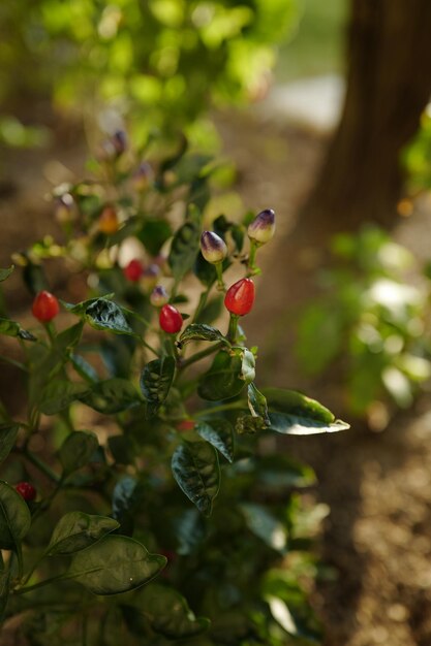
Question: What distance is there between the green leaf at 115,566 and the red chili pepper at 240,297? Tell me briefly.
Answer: Estimated: 14.6 cm.

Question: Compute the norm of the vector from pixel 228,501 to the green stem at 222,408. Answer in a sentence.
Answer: It comes to 15.0 cm.

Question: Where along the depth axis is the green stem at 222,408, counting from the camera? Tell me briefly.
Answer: Approximately 55.2 cm.

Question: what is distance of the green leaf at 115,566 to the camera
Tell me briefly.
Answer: Roughly 49.7 cm.

